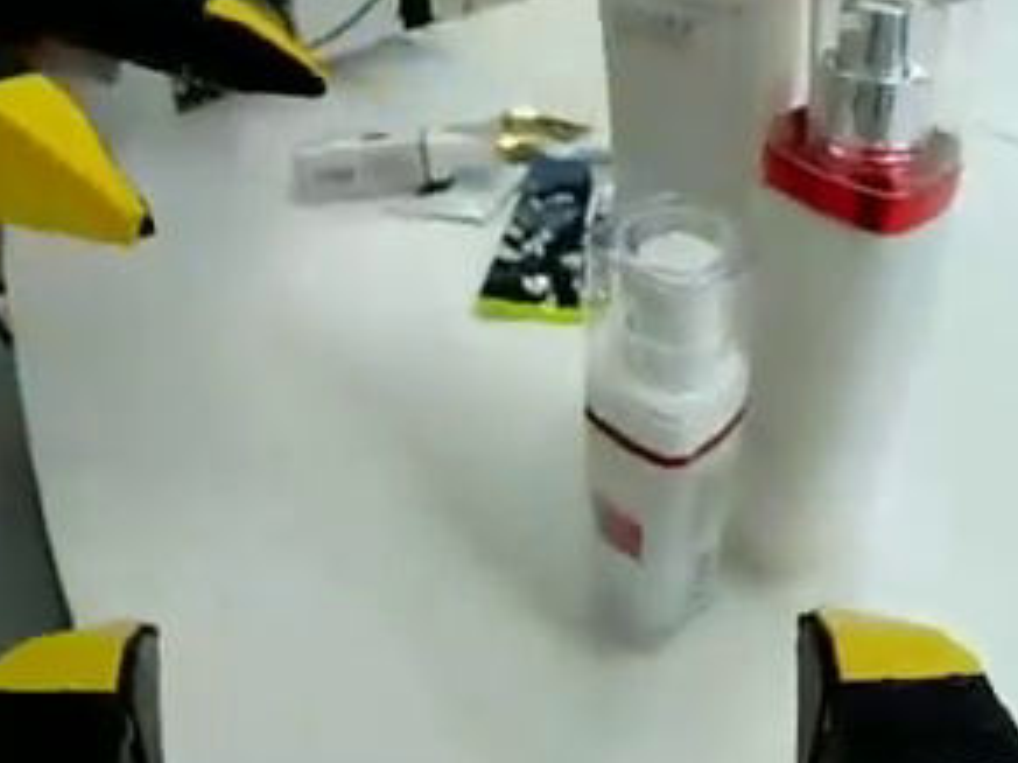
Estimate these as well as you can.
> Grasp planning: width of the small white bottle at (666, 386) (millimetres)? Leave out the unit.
31
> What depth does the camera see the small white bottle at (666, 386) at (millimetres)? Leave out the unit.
136
